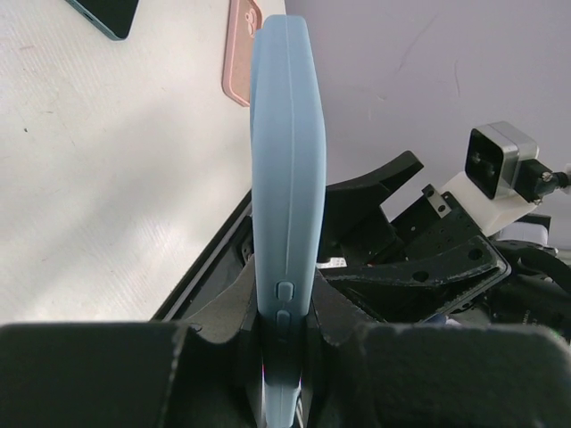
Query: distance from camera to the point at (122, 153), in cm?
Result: Approximately 32.3 centimetres.
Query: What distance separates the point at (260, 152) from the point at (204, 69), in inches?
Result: Just about 16.4 inches.
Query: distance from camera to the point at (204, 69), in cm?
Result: Roughly 43.0 centimetres.
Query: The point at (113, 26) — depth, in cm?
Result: Approximately 29.6 centimetres.
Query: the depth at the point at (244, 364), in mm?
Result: About 64 millimetres from the camera.
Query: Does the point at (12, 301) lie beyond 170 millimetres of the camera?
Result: yes
